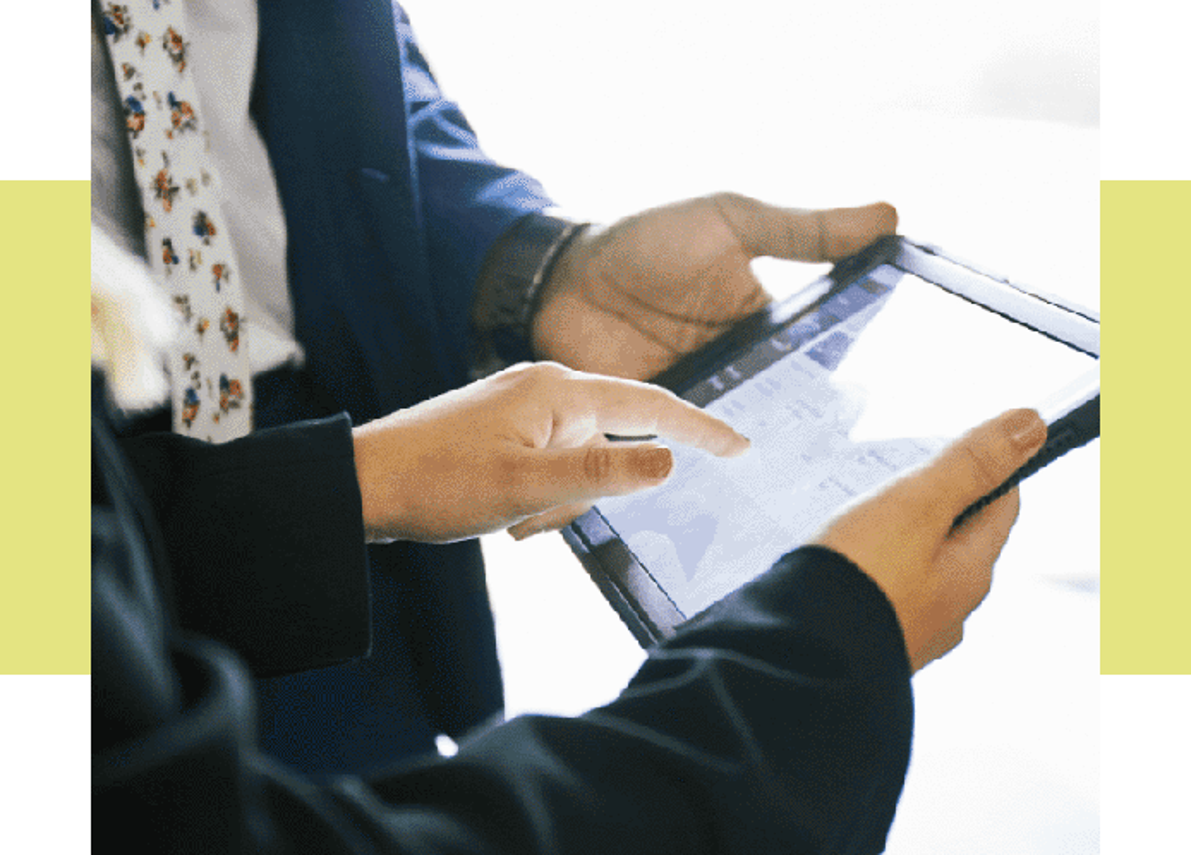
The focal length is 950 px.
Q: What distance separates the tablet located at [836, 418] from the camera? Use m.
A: 0.408
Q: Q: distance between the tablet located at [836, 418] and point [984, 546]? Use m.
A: 0.099
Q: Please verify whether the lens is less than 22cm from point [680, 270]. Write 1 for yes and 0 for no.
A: 0
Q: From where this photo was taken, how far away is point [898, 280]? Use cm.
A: 43.5
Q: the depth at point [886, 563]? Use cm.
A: 28.9
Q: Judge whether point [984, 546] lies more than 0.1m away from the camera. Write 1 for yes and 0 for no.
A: 1
